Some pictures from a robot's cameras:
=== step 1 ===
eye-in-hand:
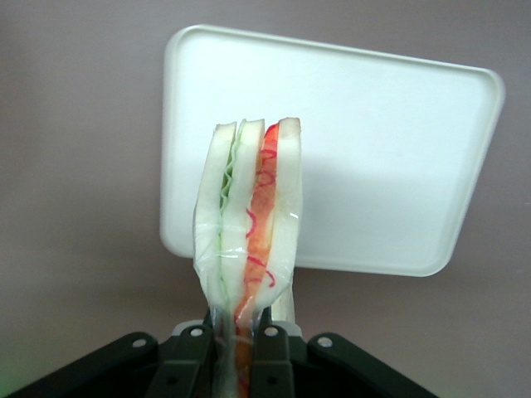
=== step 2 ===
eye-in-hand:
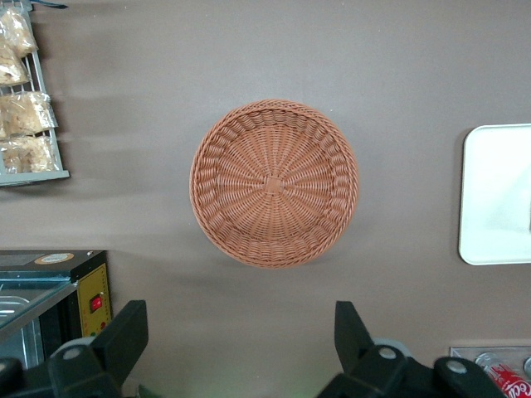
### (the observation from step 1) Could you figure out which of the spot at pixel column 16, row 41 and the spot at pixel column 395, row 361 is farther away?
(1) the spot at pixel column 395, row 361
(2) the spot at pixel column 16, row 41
1

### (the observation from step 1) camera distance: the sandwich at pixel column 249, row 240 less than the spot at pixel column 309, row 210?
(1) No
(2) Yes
2

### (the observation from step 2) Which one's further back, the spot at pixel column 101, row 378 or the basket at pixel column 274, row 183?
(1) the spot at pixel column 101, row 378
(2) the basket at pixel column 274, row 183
2

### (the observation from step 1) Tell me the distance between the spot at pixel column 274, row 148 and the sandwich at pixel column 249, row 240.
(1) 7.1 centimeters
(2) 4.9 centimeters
2

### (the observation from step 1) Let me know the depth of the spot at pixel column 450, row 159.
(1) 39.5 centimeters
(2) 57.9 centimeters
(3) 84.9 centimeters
1

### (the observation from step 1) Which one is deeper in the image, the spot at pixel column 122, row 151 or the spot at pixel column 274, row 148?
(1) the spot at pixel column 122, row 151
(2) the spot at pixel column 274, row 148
1

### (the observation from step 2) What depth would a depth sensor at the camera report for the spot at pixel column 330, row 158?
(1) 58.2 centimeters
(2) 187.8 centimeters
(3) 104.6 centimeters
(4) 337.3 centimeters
1

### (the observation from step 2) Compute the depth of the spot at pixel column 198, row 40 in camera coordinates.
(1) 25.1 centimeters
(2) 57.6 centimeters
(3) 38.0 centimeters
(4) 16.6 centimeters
2

